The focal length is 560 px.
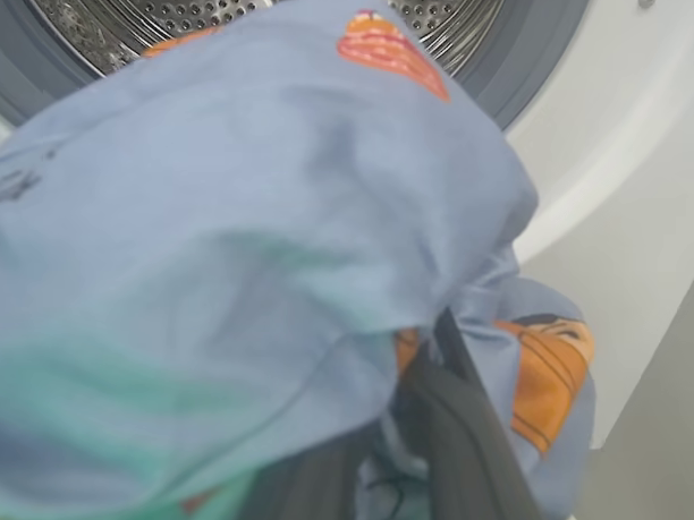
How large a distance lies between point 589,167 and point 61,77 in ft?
0.974

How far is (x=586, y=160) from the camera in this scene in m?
0.304

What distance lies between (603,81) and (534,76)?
0.040 meters

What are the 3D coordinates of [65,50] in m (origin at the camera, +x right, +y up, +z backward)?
(-0.162, 0.120, -0.320)

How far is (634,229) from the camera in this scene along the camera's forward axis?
326 mm

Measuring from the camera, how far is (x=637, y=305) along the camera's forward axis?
37.5 cm

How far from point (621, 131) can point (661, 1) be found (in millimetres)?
72

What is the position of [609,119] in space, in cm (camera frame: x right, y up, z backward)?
(14.6, 7.7, -28.9)

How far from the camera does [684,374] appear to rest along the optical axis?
1.928 feet

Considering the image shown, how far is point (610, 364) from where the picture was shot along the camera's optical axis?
1.378 ft

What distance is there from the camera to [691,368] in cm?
59.4

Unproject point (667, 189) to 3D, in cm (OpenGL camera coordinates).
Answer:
(18.9, 4.0, -30.6)

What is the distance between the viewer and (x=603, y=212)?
0.315 m

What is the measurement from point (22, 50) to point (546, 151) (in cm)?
27.9

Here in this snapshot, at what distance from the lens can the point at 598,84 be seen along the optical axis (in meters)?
0.277

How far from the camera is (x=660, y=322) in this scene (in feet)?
1.276
